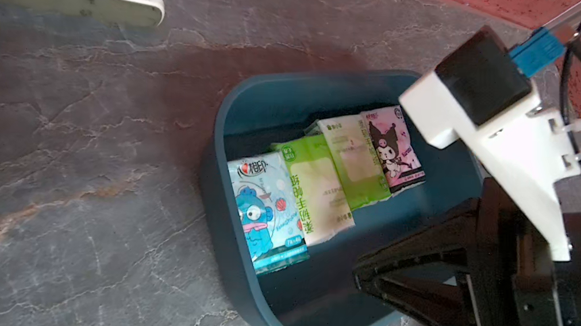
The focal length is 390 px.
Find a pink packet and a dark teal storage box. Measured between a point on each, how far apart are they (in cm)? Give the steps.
Pink packet: pixel (389, 135), depth ~ 35.2 cm
Dark teal storage box: pixel (305, 303), depth ~ 28.2 cm
Offset across the image ~ 13.9 cm
Depth offset = 35.2 - 28.2 = 7.0 cm
Straight-line distance = sqrt(offset across the image**2 + depth offset**2) = sqrt(13.9**2 + 7.0**2) = 15.6 cm
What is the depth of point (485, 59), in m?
0.159
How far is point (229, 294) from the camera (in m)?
0.252
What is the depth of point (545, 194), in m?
0.161
